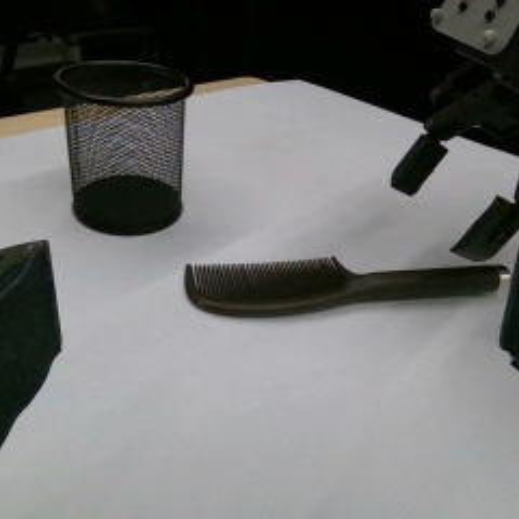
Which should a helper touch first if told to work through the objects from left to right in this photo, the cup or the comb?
The cup
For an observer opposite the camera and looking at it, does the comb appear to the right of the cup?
No
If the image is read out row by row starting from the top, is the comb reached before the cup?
No
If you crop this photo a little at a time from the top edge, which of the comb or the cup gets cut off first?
The cup
